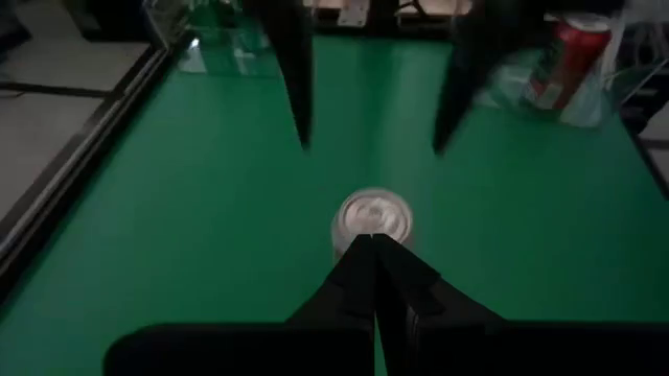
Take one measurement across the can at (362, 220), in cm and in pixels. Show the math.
Real size ≈ 6.3 cm
Endpoints: (330, 229), (410, 208)
Apparent size = √((410 − 330)² + (229 − 208)²) = 83 px
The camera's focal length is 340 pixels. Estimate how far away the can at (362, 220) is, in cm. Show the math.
Distance = focal length × real size ÷ apparent size = 340 × 6.3 ÷ 83 = 25.8 cm
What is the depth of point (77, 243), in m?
0.381
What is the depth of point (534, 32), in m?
0.159
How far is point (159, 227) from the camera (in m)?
0.396
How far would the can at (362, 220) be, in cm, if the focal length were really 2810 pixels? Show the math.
Distance = focal length × real size ÷ apparent size = 2810 × 6.3 ÷ 83 = 213.3 cm
